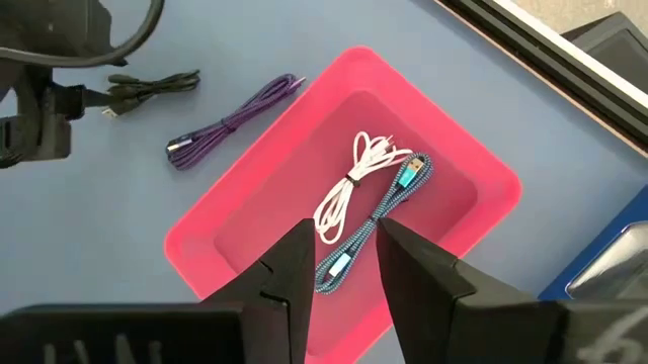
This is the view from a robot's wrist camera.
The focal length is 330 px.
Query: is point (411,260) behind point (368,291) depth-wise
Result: no
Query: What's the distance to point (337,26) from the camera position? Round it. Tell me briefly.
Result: The distance from the camera to point (337,26) is 14 in.
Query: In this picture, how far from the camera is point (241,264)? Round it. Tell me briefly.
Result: The estimated depth of point (241,264) from the camera is 13 in.
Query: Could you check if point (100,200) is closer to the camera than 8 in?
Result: no
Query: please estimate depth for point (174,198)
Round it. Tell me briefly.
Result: Point (174,198) is at a depth of 14 in.
